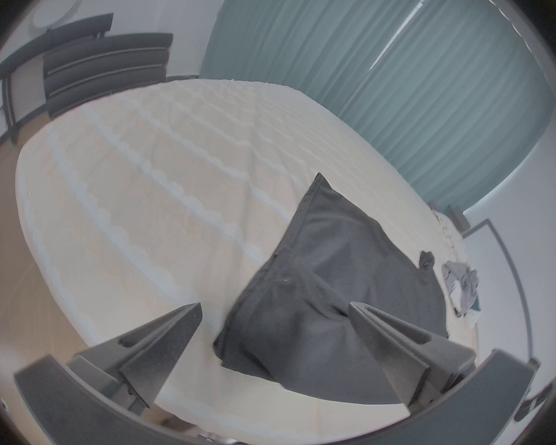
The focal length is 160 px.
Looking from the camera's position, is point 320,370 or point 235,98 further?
point 235,98

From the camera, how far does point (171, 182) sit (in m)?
0.16

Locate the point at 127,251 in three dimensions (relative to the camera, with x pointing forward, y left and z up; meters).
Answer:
(0.107, 0.132, -0.025)

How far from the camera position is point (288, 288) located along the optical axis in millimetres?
155

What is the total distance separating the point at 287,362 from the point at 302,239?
136mm

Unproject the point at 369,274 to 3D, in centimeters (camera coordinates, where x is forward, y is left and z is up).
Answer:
(22.7, -14.3, -8.1)

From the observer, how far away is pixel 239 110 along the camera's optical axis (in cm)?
34.7

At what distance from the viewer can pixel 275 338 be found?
0.12 m

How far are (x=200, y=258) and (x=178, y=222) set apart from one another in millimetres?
44

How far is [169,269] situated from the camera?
0.12 m

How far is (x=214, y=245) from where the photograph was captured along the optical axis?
0.495 ft

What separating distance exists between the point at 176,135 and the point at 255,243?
0.21m

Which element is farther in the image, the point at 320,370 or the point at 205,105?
the point at 205,105

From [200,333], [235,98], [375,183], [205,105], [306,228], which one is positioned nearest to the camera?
[200,333]

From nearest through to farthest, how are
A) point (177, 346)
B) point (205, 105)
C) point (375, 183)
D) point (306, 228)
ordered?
1. point (177, 346)
2. point (306, 228)
3. point (205, 105)
4. point (375, 183)

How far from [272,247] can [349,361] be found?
160 millimetres

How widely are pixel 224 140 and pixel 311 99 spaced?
1113mm

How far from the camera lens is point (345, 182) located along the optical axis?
0.38m

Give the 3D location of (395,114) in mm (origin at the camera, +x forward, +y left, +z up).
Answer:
(1037, -997, 912)

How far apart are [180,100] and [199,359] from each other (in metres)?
0.43

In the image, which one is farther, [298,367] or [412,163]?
[412,163]

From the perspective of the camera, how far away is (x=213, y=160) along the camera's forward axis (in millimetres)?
214

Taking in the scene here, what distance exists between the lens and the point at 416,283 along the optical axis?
307mm
